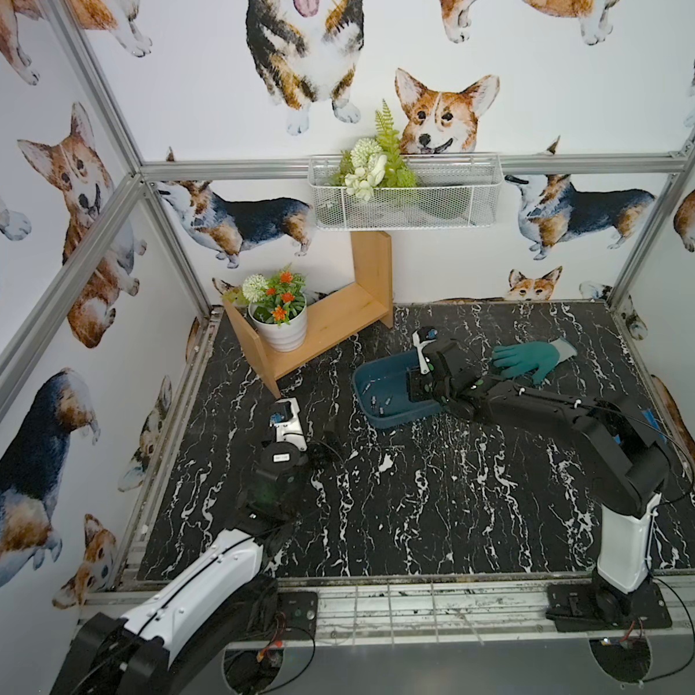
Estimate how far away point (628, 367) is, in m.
1.104
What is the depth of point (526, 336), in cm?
117.4
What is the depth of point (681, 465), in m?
0.933
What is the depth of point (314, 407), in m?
1.031
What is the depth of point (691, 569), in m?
0.809
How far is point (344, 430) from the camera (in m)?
0.996
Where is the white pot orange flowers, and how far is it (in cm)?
(278, 308), 94.4 cm
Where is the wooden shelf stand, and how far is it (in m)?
(348, 308), 1.145 m
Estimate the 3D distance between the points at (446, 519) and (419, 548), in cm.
7.6
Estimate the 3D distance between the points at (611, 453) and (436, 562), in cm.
44.8
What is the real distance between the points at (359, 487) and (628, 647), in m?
0.557
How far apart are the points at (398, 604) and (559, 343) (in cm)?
73.8
